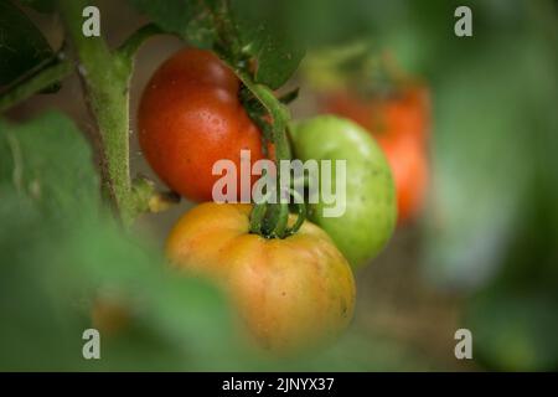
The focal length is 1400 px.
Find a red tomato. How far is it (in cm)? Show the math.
Pixel: (195, 122)
Endpoints: (191, 49), (197, 200)
Size in the image = sqrt((197 - 191)^2 + (200 - 49)^2) = 151 px
Real size ≈ 5.7 cm
Distance from the camera = focal length * real size / size in the image = 1400 * 5.7 / 151 = 52.8 cm
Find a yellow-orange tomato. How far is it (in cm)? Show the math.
Pixel: (268, 274)
Endpoints: (179, 220), (347, 321)
Size in the image = sqrt((347 - 179)^2 + (321 - 220)^2) = 196 px
Real size ≈ 6.9 cm
Distance from the camera = focal length * real size / size in the image = 1400 * 6.9 / 196 = 49.3 cm
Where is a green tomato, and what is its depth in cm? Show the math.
Pixel: (360, 185)
Endpoints: (325, 115), (376, 254)
Size in the image = sqrt((376 - 325)^2 + (254 - 115)^2) = 148 px
Real size ≈ 6.1 cm
Distance from the camera = focal length * real size / size in the image = 1400 * 6.1 / 148 = 57.7 cm
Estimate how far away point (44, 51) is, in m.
0.496
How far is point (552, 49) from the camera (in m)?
0.406
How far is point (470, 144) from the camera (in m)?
0.388
